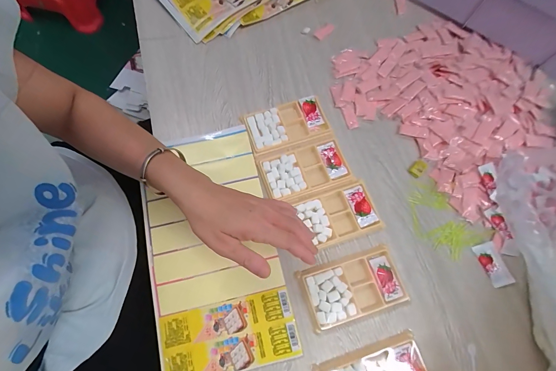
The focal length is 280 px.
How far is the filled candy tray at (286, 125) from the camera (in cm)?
44.9
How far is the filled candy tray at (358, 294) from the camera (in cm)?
37.3
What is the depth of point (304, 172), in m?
0.420
